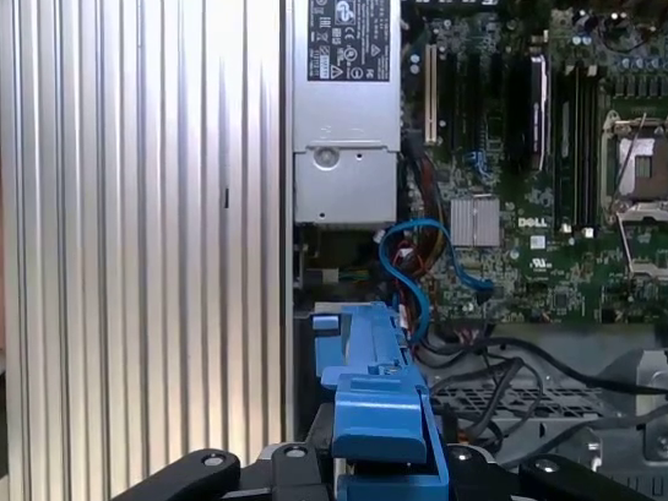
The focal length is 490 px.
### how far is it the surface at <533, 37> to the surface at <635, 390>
Straight line: 11.1 in.

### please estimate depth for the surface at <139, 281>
Maybe 18.1 in.

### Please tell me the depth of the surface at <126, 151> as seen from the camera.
Somewhere near 18.2 in.

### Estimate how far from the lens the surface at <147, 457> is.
It's roughly 18.0 in from the lens.

